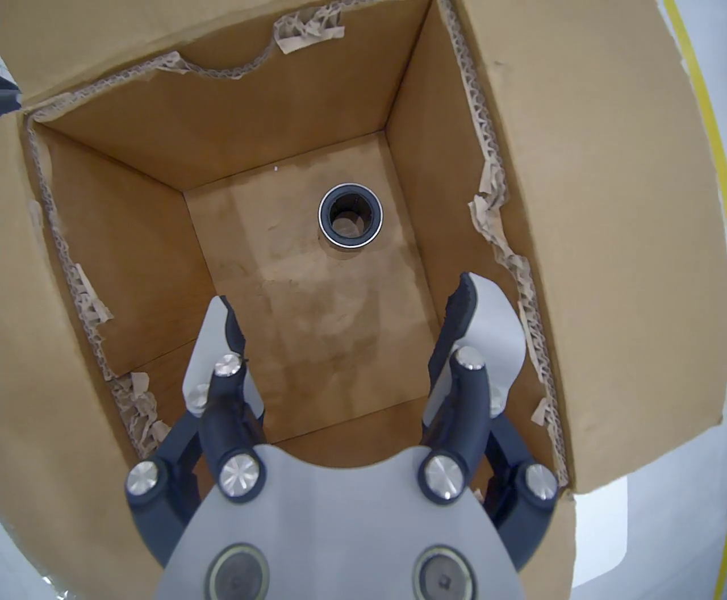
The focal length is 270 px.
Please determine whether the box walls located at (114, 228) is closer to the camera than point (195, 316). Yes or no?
Yes

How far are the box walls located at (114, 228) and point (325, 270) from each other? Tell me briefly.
That's roughly 0.171 meters.

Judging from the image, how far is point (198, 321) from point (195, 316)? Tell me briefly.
I get 0.006 meters.

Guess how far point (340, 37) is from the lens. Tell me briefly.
Estimated at 0.144 meters.

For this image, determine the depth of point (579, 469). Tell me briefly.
Somewhere near 0.144 meters.

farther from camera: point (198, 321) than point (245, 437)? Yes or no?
Yes

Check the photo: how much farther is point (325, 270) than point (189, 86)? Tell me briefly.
About 0.139 meters further away.

